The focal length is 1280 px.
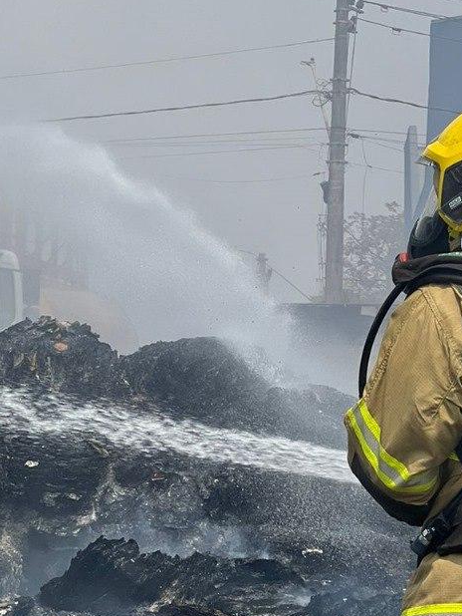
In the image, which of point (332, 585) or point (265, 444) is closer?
point (332, 585)

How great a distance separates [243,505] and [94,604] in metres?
1.49

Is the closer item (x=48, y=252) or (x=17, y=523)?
(x=17, y=523)

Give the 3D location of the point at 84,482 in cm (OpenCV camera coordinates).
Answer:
(-104, 123, 901)

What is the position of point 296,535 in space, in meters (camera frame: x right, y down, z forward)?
(0.43, 1.51, 8.43)

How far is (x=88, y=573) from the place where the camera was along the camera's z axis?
7.78 m

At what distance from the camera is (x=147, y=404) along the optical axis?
10.7 m

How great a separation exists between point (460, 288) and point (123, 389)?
8359 mm

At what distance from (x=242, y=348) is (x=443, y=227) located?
955 cm

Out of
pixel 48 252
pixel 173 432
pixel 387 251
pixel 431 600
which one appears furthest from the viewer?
pixel 387 251

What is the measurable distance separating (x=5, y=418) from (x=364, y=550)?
10.1 feet

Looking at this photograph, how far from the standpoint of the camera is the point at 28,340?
35.9 ft

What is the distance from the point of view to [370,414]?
2.56m

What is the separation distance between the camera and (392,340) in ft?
8.41

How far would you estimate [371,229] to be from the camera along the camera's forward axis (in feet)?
176

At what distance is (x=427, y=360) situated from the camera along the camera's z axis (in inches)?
97.4

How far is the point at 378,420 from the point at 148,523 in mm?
6431

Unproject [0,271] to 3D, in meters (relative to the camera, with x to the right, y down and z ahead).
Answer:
(-2.52, -0.39, 14.12)

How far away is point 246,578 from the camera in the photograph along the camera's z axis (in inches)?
313

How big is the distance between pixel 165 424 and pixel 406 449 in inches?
314

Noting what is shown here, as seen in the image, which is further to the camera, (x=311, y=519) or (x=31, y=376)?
(x=31, y=376)

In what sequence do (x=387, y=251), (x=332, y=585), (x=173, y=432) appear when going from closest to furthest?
1. (x=332, y=585)
2. (x=173, y=432)
3. (x=387, y=251)

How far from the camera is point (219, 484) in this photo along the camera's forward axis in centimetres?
887
